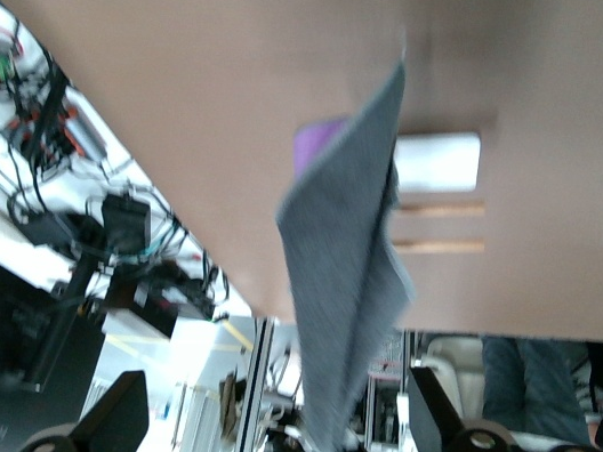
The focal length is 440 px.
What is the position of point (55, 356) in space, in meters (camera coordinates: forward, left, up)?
(0.852, 0.470, -0.249)

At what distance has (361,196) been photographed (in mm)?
266

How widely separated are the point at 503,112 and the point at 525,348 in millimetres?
1391

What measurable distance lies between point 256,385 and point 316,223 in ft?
3.38

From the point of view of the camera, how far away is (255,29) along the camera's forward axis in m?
0.47

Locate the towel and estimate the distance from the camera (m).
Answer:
(346, 268), 0.268 m

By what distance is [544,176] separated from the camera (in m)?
0.59

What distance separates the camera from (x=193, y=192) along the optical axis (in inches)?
29.59

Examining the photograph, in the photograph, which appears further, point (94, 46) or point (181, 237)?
point (181, 237)

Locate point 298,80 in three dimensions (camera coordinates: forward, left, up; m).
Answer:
(0.515, 0.003, 0.172)

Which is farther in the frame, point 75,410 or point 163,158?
point 75,410

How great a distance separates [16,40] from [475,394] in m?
1.96

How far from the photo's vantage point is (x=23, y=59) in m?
0.56

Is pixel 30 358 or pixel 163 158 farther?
pixel 30 358

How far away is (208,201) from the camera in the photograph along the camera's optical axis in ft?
2.53

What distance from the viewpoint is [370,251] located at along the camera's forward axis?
0.930ft

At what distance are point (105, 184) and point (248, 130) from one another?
346mm

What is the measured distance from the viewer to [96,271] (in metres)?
0.97
